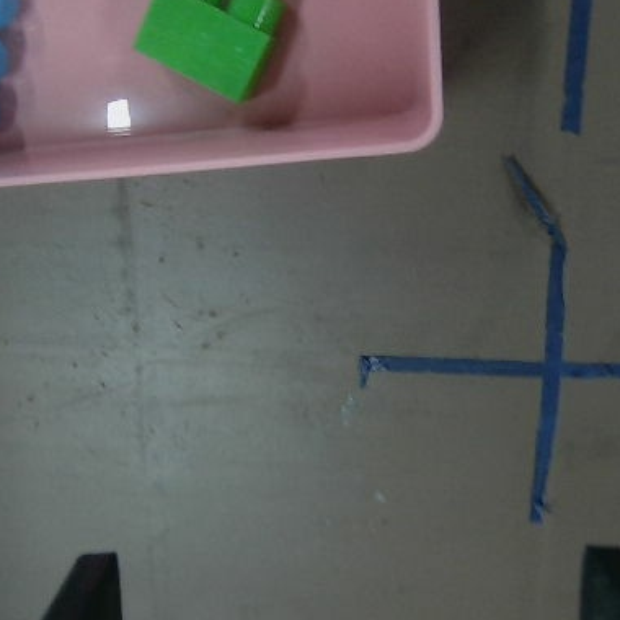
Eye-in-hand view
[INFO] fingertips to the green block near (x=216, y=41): 5cm to the left, then 16cm up, then 24cm forward
